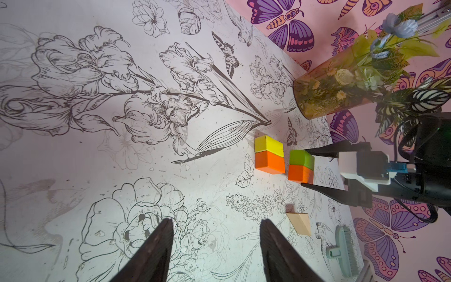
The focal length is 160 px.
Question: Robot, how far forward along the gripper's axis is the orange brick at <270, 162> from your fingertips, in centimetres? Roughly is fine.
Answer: About 18 centimetres

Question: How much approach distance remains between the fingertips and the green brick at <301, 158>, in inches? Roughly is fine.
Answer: About 8 inches

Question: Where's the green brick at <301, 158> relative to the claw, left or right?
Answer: Right

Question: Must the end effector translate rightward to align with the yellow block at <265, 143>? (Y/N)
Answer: Y

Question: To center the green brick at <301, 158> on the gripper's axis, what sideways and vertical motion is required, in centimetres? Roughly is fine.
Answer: Right: 17 centimetres, down: 9 centimetres

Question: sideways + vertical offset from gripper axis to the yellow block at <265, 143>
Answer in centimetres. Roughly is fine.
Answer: Right: 9 centimetres, down: 6 centimetres

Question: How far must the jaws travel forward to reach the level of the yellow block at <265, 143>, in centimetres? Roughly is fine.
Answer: About 21 centimetres

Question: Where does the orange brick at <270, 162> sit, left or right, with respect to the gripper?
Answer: Right

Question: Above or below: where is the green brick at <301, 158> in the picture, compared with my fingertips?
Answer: Above

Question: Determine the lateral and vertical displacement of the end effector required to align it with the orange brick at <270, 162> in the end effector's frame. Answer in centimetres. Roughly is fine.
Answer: Right: 10 centimetres, down: 8 centimetres

